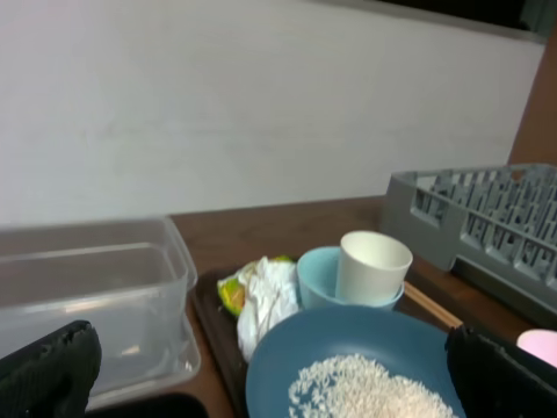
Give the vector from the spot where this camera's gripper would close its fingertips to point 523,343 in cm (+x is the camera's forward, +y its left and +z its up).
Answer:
(18.9, -18.8, -6.7)

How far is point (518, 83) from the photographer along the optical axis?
3.058 feet

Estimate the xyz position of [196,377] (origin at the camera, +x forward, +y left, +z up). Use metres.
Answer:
(0.331, 0.073, -0.150)

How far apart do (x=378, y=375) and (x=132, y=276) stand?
262 mm

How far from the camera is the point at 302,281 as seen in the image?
0.400m

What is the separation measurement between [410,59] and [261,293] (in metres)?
0.601

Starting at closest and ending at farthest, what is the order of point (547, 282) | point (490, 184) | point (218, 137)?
1. point (547, 282)
2. point (218, 137)
3. point (490, 184)

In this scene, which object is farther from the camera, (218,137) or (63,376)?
(218,137)

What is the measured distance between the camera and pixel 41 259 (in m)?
0.346

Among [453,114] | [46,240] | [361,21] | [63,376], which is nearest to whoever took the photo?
[63,376]

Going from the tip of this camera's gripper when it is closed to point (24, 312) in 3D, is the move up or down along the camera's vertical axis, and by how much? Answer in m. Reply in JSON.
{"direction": "down", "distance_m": 0.037}

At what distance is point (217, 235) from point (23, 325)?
0.349 m

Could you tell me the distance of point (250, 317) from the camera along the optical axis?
37.7 centimetres

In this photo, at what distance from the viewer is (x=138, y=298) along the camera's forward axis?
281 mm

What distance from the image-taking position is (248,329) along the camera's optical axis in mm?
365

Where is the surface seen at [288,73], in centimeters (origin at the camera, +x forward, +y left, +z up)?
(65.2, -1.7, 23.4)

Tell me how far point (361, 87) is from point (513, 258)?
418mm

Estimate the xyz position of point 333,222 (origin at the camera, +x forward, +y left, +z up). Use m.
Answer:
(0.688, -0.100, -0.024)

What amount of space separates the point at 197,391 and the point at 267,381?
62mm

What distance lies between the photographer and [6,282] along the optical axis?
344 mm

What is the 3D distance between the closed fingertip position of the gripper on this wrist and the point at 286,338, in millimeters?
258

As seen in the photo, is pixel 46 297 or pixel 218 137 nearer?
pixel 46 297

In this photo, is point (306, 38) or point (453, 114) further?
point (453, 114)

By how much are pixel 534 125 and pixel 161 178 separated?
894 mm

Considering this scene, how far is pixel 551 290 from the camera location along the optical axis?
0.423 meters

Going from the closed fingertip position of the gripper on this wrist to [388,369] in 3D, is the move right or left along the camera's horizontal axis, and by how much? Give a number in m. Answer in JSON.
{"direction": "right", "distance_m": 0.105}

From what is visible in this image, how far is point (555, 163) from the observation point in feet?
2.926
